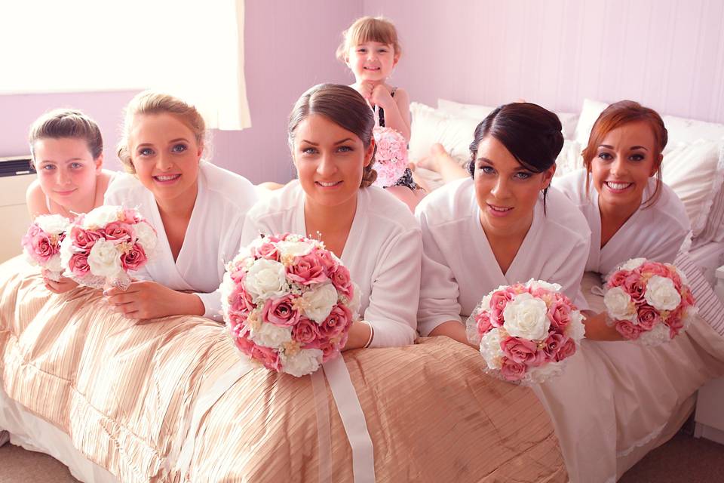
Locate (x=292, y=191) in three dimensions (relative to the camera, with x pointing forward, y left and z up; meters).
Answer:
(2.06, 0.21, 0.15)

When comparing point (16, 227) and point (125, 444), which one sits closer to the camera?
point (125, 444)

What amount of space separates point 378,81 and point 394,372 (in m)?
2.14

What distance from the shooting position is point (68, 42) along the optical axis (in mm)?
3719

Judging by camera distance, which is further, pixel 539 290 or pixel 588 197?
pixel 588 197

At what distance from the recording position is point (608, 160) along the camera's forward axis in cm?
216

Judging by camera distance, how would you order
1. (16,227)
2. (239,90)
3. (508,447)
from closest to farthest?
(508,447) < (16,227) < (239,90)

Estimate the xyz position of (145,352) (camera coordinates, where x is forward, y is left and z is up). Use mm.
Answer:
(1750, 548, -282)

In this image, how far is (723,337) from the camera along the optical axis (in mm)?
2305

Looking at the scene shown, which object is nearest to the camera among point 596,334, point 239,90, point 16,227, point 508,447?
point 508,447

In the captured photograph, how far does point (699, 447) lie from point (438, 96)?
2.74m

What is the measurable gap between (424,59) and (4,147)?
8.39 feet

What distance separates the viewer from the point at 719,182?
2.81 m

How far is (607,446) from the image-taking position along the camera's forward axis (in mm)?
1916

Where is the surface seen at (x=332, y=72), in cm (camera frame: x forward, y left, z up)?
(491, 21, 120)

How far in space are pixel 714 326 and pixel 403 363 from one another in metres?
1.33

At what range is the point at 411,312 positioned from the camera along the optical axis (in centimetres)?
186

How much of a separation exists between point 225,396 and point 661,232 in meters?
1.50

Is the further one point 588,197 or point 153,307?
point 588,197

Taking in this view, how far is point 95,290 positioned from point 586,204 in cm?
157

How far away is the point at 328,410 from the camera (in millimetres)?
1441

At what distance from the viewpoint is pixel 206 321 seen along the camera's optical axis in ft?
6.06

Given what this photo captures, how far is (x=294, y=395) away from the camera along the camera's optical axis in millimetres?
1450
